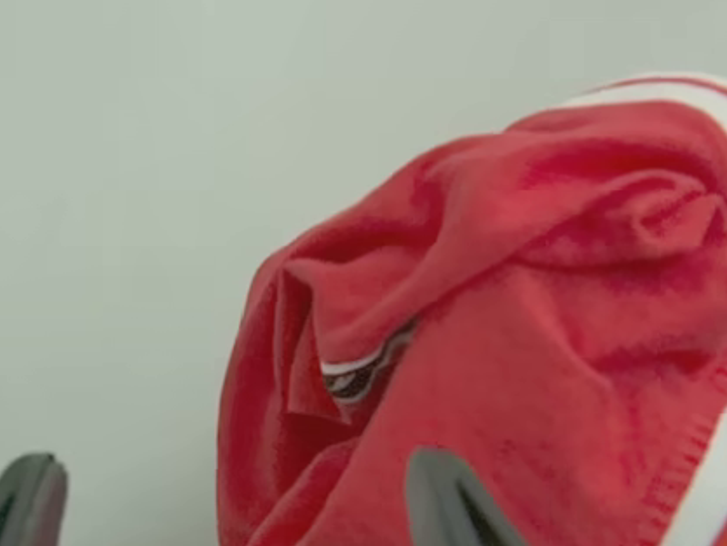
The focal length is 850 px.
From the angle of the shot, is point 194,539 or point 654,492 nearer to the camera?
point 654,492

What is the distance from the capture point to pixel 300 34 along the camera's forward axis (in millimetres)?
739

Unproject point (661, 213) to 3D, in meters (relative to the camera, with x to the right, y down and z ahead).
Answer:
(0.053, -0.010, 0.167)

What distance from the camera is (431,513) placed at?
10.2cm

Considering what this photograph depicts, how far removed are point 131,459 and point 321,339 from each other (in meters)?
0.63

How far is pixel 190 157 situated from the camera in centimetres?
70.0

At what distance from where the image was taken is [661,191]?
0.545 feet

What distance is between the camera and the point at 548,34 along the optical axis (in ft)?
3.15

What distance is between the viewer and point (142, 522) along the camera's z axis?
79.4 cm

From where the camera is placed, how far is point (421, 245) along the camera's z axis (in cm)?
18.6

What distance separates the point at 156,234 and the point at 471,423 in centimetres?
57.5

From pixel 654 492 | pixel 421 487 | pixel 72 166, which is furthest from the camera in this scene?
pixel 72 166

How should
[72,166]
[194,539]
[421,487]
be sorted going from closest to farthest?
1. [421,487]
2. [72,166]
3. [194,539]

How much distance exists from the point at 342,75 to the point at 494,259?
647mm

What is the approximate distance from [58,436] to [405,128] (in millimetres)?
440

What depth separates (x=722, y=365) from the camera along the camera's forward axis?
0.561ft

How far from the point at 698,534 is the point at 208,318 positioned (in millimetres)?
648

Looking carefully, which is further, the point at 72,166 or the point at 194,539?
the point at 194,539

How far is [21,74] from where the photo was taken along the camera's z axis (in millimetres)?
580

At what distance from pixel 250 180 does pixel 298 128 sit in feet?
0.21

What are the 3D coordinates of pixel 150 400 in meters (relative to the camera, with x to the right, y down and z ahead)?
(-0.192, 0.114, 0.751)

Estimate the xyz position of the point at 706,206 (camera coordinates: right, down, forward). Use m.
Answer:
(0.061, -0.011, 0.169)
